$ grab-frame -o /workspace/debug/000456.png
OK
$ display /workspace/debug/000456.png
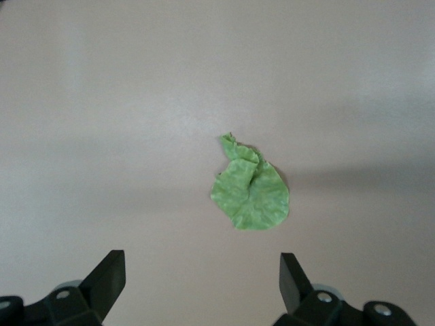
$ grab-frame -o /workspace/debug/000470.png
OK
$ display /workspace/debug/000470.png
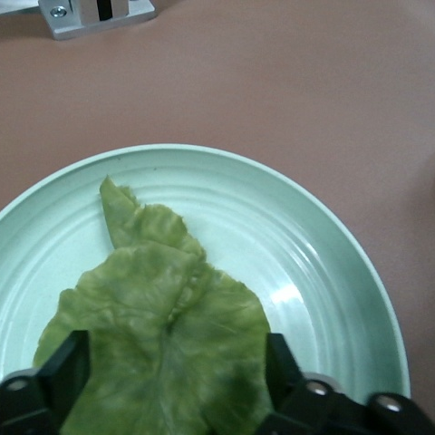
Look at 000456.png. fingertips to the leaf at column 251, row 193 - 22.7 cm.
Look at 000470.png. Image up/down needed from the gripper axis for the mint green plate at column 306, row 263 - Up.
